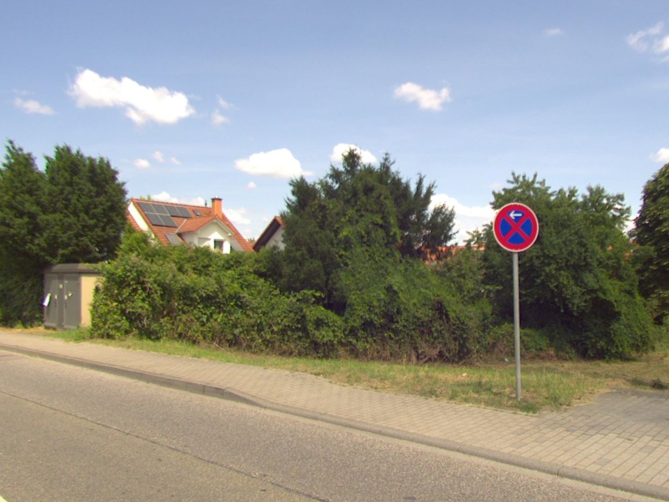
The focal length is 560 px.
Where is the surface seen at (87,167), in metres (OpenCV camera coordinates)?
(-8.95, -2.92, 21.55)

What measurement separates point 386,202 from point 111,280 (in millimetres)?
9996

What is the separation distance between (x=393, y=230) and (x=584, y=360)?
12339 mm

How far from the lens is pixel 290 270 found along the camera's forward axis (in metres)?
20.9

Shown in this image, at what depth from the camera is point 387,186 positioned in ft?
74.4

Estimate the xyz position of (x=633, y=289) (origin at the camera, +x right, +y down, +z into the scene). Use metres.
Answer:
(14.20, 1.76, 25.50)

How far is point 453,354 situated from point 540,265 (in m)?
6.23

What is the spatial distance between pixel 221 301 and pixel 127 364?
21.3ft

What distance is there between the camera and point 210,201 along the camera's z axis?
160 ft

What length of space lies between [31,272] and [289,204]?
990 centimetres

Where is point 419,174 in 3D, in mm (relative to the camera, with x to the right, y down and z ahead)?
(3739, -3209, 24392)

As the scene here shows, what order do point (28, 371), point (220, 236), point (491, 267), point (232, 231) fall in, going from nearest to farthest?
point (28, 371) → point (491, 267) → point (220, 236) → point (232, 231)

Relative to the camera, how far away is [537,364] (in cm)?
2388

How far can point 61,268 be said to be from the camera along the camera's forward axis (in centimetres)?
1958

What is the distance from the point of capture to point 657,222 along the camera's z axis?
1362 inches

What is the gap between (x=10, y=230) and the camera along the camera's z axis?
2013 centimetres

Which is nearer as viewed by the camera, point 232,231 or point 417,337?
point 417,337

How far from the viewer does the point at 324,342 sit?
61.3 ft

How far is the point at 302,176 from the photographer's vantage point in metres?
22.5

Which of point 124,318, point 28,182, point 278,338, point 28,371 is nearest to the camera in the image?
point 28,371

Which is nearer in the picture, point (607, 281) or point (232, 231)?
point (607, 281)

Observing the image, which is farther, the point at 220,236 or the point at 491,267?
the point at 220,236

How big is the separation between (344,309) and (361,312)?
3.28 feet
